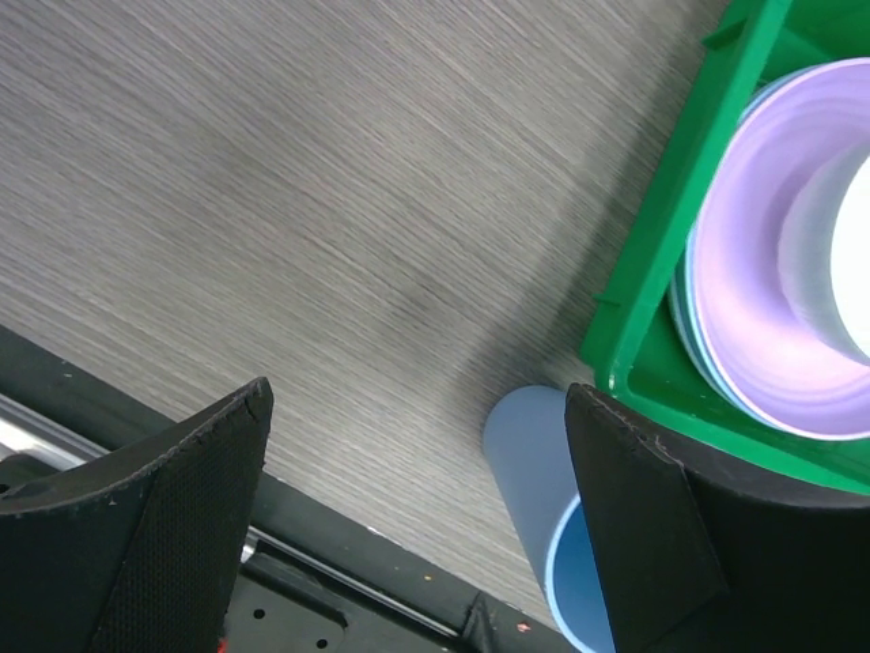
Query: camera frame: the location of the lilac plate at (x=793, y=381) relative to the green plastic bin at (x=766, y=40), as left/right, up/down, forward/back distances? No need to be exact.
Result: right 6 centimeters, down 16 centimeters and forward 7 centimeters
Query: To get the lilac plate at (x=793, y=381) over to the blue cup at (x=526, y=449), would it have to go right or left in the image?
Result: left
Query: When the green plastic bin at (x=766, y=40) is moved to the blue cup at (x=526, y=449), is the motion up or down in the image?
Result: down
